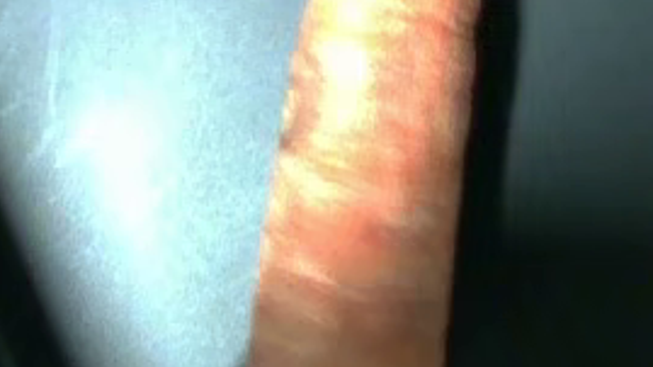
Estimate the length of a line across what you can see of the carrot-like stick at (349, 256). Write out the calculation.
Physical span ≈ 1.9 cm
Edge pixels: (262, 243), (449, 272)
Span in the image = √((449 - 262)² + (272 - 243)²) = 189 px
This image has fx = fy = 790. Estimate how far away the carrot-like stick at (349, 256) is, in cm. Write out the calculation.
Depth = focal length · physical span / span in the image = 790 · 1.9 / 189 = 7.9 cm
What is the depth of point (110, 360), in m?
0.104
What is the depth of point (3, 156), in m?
0.097
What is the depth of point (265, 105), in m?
0.091
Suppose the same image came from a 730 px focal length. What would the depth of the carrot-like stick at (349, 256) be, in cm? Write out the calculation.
Depth = focal length · physical span / span in the image = 730 · 1.9 / 189 = 7.3 cm
